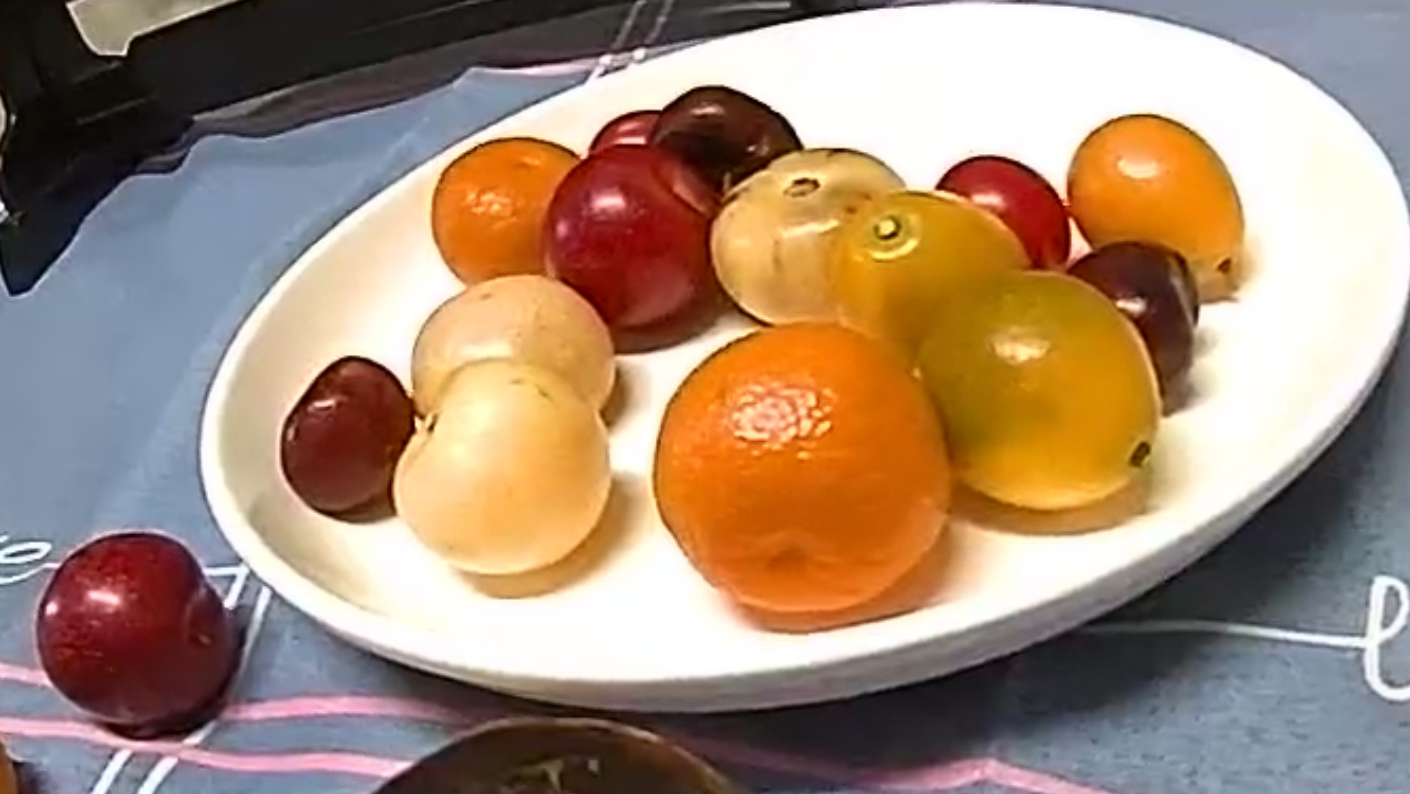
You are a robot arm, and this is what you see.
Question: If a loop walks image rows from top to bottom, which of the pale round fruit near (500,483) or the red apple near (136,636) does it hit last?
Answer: the red apple

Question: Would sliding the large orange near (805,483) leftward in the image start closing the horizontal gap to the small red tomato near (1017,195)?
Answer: no

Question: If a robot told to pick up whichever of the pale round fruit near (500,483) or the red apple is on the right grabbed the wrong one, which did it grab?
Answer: the red apple

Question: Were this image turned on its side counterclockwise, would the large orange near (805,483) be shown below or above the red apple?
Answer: above

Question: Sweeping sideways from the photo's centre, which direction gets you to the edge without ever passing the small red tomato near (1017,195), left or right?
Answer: left

